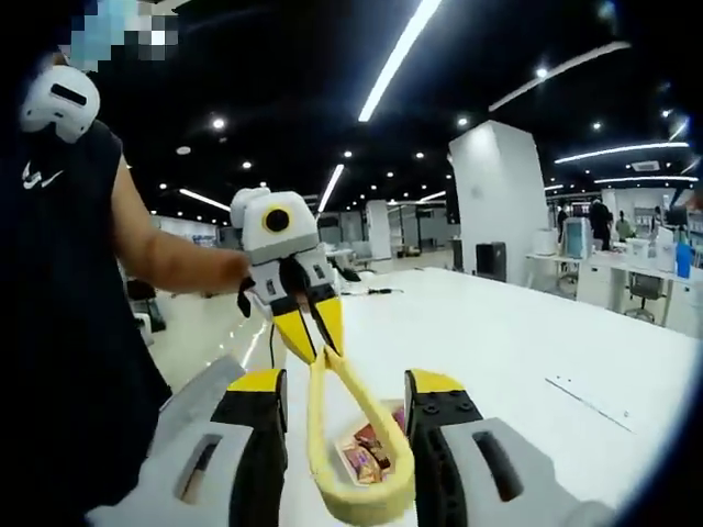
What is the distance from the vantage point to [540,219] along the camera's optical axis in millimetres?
2331

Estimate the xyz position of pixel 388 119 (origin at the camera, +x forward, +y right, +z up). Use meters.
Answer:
(2.714, 0.569, 2.094)

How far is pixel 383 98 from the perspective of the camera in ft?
7.291

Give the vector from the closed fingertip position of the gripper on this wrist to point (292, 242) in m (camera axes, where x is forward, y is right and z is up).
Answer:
(0.101, -0.066, 0.083)

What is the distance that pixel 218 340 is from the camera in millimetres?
2731

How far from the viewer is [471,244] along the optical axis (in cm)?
300.8

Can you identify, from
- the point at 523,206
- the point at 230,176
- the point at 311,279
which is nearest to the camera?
the point at 311,279

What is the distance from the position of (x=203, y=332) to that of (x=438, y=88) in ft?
15.101

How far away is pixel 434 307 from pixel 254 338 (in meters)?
2.545

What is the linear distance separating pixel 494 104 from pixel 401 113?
1291 millimetres

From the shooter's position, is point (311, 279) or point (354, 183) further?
point (354, 183)

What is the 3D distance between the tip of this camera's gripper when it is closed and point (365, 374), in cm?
46.1

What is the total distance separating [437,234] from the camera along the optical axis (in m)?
5.638

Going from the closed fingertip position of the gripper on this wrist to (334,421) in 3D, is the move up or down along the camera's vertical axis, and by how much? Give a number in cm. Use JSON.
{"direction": "down", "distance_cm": 23.9}

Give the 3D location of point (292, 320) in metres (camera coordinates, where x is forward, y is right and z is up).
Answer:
(0.163, -0.040, -0.037)

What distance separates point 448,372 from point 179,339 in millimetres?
3611

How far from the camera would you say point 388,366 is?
565 mm

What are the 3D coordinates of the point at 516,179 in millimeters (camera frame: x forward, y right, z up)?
(2205, 2147, 1139)

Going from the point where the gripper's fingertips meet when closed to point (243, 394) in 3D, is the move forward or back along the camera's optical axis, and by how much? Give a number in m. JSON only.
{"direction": "back", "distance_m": 0.052}

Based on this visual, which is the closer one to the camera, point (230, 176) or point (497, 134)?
point (497, 134)

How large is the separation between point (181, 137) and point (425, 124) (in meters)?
3.589

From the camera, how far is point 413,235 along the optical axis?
5.876 metres

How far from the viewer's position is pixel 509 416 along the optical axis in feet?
0.937

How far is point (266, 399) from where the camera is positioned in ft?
0.245

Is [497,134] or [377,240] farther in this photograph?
[377,240]

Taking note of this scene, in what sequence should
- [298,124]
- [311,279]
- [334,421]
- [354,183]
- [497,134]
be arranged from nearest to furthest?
[311,279], [334,421], [497,134], [298,124], [354,183]

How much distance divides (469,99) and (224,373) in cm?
332.9
